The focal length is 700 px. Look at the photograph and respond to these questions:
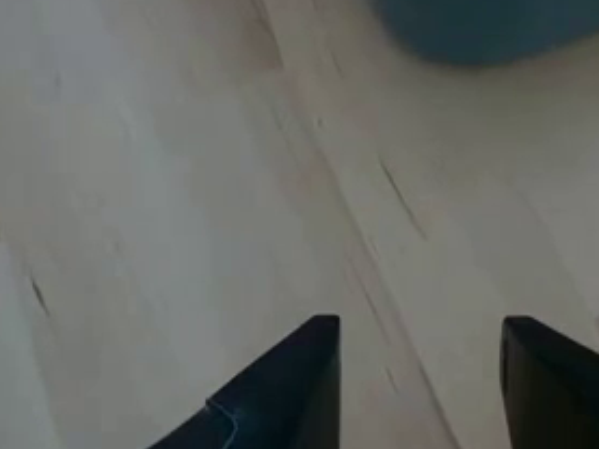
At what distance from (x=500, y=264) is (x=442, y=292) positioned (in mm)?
18

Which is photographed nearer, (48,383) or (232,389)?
(232,389)

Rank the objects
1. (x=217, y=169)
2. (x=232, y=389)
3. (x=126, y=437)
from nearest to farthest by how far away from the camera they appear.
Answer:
(x=232, y=389)
(x=126, y=437)
(x=217, y=169)

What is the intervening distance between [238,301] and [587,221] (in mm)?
97

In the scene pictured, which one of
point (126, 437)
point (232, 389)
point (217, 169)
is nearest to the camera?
point (232, 389)

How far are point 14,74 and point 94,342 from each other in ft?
0.285

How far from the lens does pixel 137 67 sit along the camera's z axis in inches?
8.42

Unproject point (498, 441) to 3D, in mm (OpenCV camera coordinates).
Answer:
(50, 54, 172)

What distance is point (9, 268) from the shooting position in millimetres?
198

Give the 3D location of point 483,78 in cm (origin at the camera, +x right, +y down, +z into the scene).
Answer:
(5.4, -4.3, 20.4)

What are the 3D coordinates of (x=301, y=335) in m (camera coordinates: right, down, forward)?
(0.000, 0.015, 0.096)

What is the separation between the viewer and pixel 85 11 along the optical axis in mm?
222

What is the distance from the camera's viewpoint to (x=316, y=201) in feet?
0.643

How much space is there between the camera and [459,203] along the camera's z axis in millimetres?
192

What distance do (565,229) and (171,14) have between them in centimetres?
13.3

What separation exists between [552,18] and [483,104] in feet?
0.108

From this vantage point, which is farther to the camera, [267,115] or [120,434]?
[267,115]

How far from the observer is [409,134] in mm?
200

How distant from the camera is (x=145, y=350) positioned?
187 millimetres

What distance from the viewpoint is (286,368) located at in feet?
0.277

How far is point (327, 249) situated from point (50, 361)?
3.07 inches

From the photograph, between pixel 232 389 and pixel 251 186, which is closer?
pixel 232 389

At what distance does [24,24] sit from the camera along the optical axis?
22.2 cm
